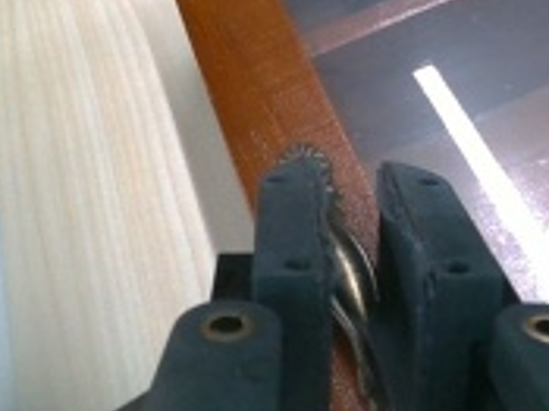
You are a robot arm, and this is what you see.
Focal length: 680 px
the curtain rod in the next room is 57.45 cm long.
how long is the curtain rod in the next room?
it's 57.45 cm long.
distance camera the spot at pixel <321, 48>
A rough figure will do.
The depth is 159 millimeters.
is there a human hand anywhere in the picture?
no, there's no human hand in view.
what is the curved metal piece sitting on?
a reddish-brown strip of wood
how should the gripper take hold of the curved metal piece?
pinch it gently from both sides
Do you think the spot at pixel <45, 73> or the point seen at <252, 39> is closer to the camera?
The closer one is the point seen at <252, 39>.
